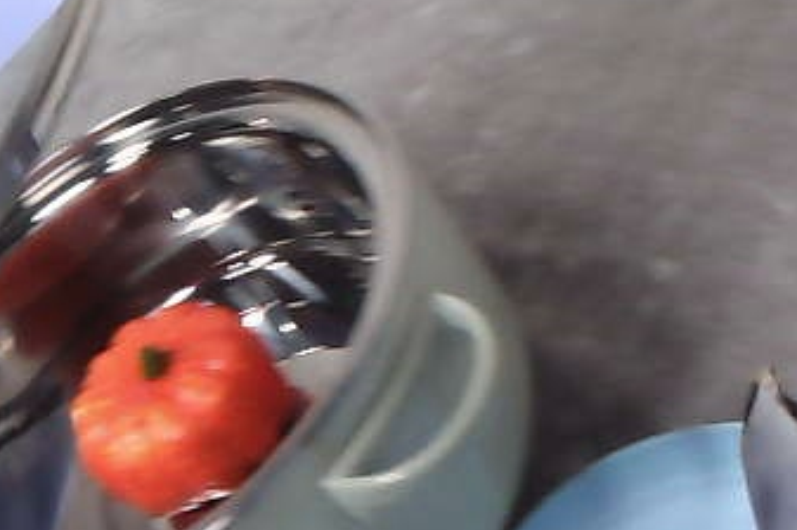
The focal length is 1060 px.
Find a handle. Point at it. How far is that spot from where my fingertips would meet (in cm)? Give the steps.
Where the fingertips would meet: pixel (408, 411), depth ≈ 13.4 cm
Handle: pixel (355, 490), depth ≈ 30.6 cm
Forward = object depth − fingertip depth = 30.6 − 13.4 = 17.2 cm
Right of the fingertips ≈ -1.5 cm
Down from the fingertips ≈ 5.6 cm
Distance = √(forward² + right² + down²) = √(17.2² + (-1.5)² + 5.6²) = 18.2 cm
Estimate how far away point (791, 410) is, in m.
0.123
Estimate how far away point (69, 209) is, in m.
0.462
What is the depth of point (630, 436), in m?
0.413
